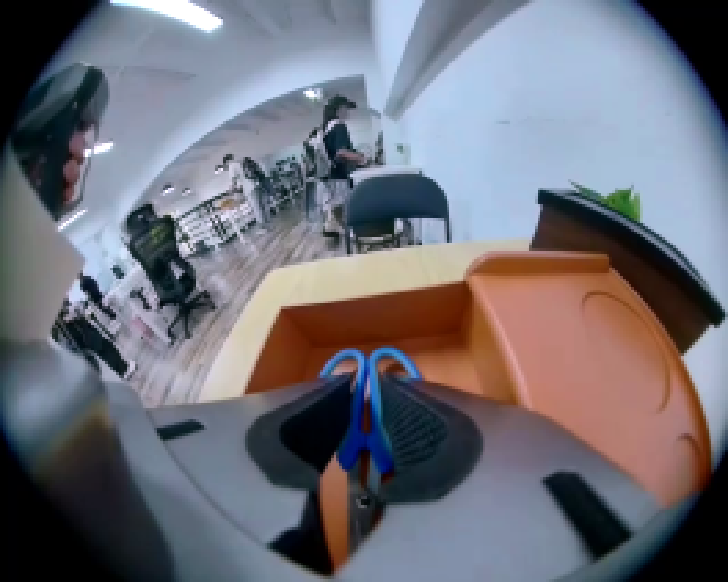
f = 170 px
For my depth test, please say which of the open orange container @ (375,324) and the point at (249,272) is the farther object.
The point at (249,272), I'd say.

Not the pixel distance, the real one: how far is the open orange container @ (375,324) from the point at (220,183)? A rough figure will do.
Roughly 558 cm.

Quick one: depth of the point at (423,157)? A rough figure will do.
Roughly 115 cm.

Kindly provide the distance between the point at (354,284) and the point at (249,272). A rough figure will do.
approx 222 cm

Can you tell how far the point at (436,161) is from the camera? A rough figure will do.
That's 94 cm.

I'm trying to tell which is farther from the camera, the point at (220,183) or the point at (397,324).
The point at (220,183), it's more distant.

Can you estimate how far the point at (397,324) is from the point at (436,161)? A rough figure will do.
128 cm or so.

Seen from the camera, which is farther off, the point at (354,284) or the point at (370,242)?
That's the point at (370,242).

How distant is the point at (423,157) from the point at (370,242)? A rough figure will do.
Approximately 88 cm.

